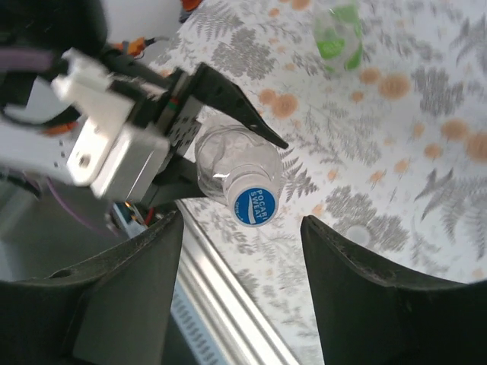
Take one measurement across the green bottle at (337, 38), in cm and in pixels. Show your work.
Real size ≈ 6.4 cm
Opposite edges: (316, 44), (361, 33)
Size in pixels = √((361 − 316)² + (44 − 33)²) = 46 px
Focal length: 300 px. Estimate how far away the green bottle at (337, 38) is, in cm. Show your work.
Distance from the camera = focal length × real size / size in pixels = 300 × 6.4 / 46 = 41.7 cm
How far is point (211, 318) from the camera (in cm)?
47.8
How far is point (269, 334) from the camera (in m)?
0.43
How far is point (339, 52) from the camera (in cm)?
42.5
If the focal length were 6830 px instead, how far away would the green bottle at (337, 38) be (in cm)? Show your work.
Distance from the camera = focal length × real size / size in pixels = 6830 × 6.4 / 46 = 950.3 cm
